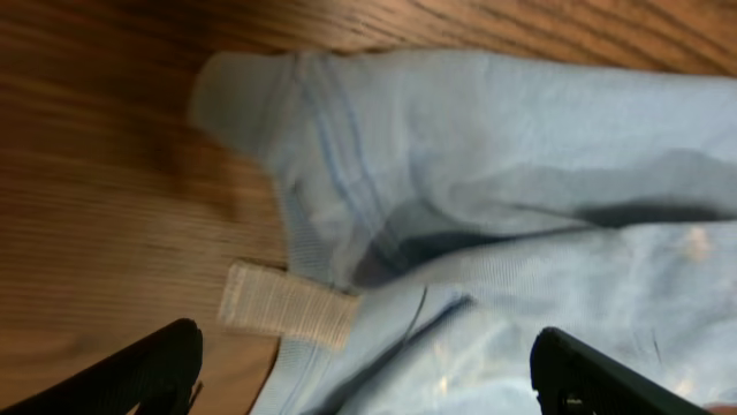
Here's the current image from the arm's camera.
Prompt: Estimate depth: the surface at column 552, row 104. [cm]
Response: I'd estimate 12.3 cm.

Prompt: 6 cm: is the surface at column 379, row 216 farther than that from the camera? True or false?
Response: true

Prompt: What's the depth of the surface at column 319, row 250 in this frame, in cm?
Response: It's 13.0 cm away.

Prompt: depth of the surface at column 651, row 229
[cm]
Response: It's roughly 12.5 cm from the lens.

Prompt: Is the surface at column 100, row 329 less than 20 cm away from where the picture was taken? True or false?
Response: true

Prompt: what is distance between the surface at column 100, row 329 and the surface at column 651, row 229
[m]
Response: approx 0.190 m

